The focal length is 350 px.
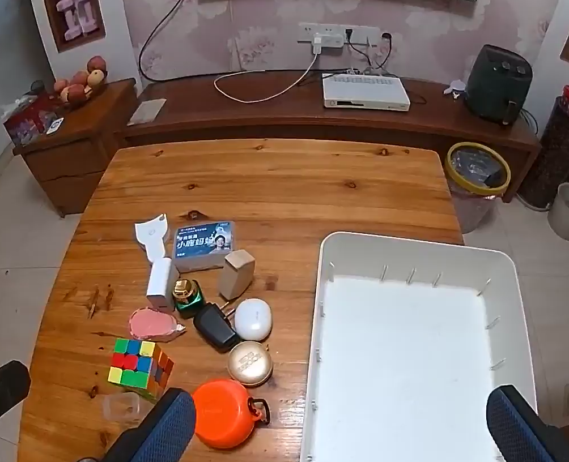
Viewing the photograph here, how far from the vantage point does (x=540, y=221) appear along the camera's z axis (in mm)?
1344

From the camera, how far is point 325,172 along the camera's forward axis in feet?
1.93

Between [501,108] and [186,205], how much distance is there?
1.24m

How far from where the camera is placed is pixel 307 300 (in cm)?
44.0

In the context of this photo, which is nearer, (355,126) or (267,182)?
(267,182)

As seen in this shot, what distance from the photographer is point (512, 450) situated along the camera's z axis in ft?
0.23

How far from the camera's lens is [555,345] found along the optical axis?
0.97 m

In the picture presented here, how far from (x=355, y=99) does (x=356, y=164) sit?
715 millimetres

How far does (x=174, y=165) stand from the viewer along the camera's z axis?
0.62m

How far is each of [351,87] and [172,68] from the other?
832 mm

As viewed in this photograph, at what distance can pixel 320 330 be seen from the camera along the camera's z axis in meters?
0.41

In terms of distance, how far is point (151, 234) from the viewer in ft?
1.64

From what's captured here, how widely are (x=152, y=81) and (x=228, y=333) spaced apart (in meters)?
1.52

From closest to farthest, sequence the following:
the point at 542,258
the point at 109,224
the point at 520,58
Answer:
the point at 109,224 → the point at 520,58 → the point at 542,258

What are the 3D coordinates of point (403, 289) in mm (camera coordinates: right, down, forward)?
(158, 76, 440)

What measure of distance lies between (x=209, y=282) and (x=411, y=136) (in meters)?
1.04

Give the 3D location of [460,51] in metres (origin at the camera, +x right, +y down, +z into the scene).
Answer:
(0.717, -0.832, 1.254)

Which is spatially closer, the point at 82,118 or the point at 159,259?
the point at 159,259

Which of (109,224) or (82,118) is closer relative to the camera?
(109,224)

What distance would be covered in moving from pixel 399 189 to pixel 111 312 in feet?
1.59

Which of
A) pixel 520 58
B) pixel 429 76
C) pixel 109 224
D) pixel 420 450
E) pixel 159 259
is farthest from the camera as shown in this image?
pixel 429 76

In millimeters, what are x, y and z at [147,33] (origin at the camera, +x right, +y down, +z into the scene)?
(-638, -896, 1301)

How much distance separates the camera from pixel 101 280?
478mm
